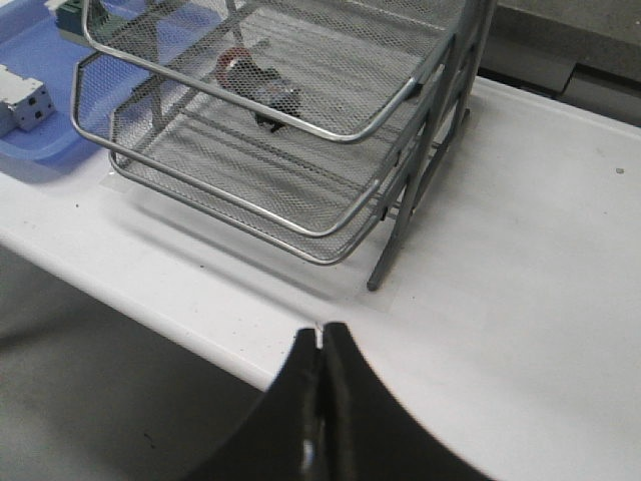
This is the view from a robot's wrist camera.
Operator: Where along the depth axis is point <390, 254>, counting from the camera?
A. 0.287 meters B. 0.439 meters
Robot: B.
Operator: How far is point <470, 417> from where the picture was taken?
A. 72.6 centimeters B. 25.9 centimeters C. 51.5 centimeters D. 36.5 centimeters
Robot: D.
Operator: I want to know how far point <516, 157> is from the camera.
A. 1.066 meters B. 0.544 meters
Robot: B.
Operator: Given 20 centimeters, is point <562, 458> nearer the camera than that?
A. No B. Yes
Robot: A.
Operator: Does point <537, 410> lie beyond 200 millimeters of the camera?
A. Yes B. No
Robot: A.
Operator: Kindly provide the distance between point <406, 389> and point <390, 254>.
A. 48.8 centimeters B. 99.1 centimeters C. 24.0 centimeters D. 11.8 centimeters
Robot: D.
